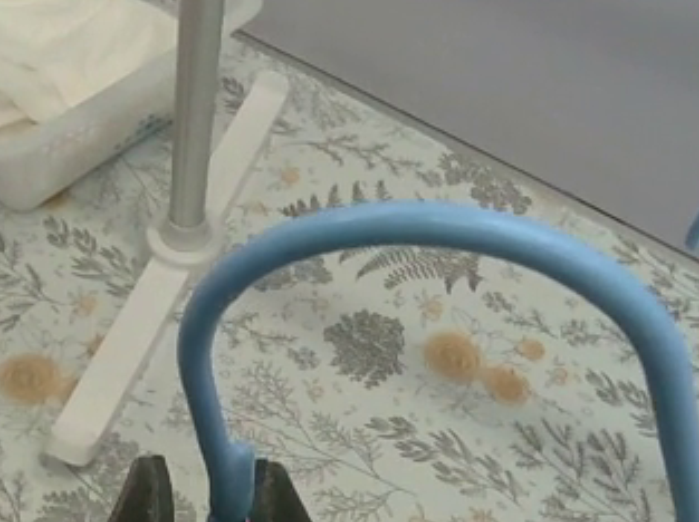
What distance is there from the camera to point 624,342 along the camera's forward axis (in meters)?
0.652

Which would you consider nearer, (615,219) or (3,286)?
(3,286)

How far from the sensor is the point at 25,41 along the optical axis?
0.674m

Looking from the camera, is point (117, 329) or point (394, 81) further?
point (394, 81)

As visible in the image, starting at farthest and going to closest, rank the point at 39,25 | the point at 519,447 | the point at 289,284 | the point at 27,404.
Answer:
the point at 39,25
the point at 289,284
the point at 519,447
the point at 27,404

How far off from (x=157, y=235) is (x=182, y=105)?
0.399 ft

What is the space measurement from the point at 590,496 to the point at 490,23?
356 millimetres

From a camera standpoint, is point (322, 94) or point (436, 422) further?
point (322, 94)

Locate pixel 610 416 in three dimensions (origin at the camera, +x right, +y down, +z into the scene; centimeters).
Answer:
(17.5, 10.6, 61.1)

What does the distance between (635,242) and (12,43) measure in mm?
505

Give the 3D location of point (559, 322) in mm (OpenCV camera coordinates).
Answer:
(149, 46, 654)

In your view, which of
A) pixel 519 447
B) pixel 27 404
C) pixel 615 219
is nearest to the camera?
pixel 27 404

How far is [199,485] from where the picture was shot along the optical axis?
52.7cm

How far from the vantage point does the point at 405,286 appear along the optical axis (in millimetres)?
649

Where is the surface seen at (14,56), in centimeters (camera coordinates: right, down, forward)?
(-25.1, -15.4, 65.1)

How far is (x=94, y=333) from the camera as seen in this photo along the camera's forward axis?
578mm

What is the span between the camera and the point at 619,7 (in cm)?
64.9

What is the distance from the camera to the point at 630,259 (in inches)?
27.75

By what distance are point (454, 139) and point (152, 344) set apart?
0.341 m

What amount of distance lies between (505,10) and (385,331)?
0.256 m

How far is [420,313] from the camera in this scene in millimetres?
637

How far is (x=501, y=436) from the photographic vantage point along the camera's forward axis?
1.921 feet

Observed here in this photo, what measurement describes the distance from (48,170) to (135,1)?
19.2cm
